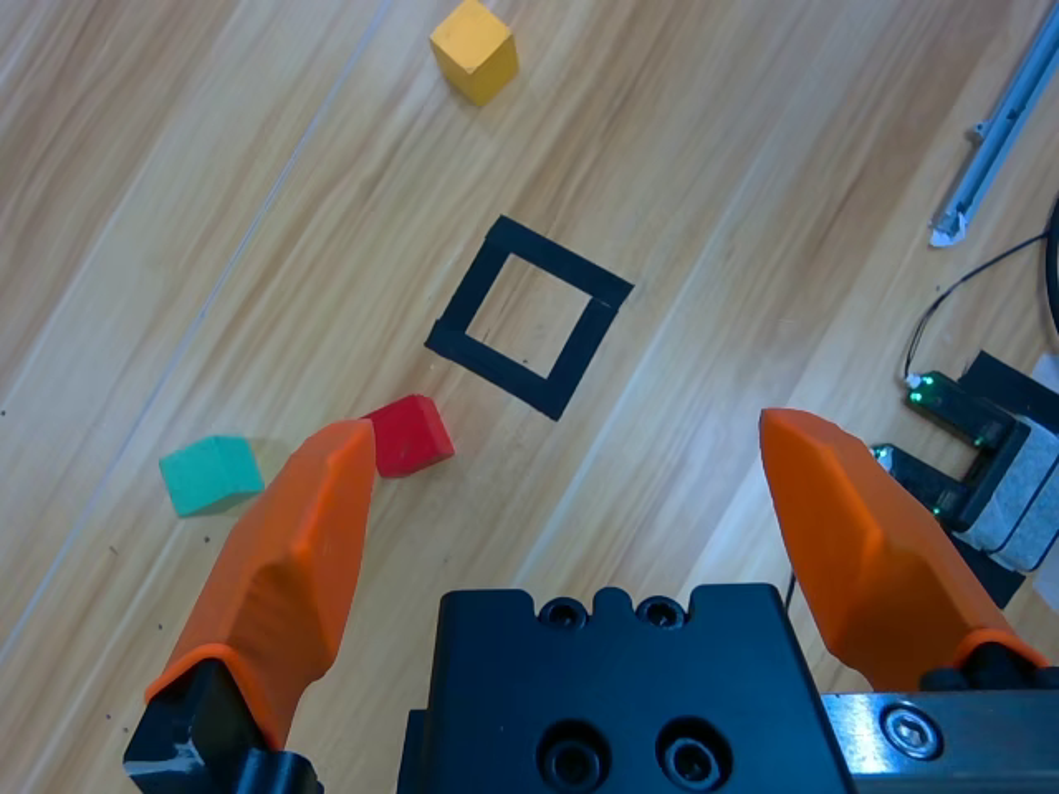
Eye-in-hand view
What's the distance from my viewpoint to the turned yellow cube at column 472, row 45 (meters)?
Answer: 0.410 meters.
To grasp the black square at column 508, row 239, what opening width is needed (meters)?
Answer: 0.101 meters.
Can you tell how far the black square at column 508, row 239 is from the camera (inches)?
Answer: 17.2 inches.
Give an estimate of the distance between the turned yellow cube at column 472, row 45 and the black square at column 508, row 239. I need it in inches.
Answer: 4.8 inches.
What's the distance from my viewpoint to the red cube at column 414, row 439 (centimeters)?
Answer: 38.9 centimeters.
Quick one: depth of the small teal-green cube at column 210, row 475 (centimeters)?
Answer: 40.3 centimeters.
